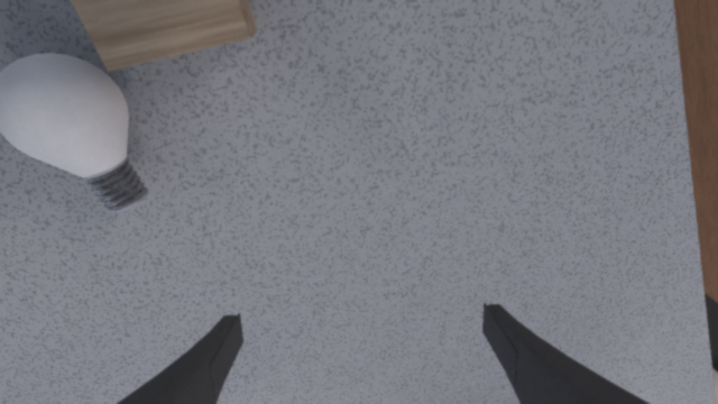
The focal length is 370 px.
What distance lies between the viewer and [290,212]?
0.186 m

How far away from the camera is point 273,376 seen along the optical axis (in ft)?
0.813

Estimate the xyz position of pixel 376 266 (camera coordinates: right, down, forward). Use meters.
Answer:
(0.010, 0.037, 0.211)

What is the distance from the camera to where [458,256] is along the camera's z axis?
215mm

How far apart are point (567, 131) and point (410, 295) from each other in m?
0.124

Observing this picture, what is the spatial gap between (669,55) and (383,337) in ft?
0.696

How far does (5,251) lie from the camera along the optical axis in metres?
0.177

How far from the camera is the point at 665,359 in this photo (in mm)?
299

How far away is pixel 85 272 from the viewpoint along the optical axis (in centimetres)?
18.9

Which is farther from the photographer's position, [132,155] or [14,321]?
[14,321]

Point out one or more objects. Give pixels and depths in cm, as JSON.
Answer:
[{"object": "bulb", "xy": [71, 124], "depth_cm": 11.9}, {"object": "block", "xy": [162, 27], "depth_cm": 11.9}]

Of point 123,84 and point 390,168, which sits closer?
point 123,84

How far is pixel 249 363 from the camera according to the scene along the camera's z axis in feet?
0.782

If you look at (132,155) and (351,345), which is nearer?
(132,155)

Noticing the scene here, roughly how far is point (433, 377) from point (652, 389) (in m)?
0.207

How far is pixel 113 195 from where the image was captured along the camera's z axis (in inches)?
5.59

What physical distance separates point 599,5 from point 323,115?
12.4 cm

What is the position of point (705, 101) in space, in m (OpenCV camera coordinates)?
(0.554, -0.161, 0.596)
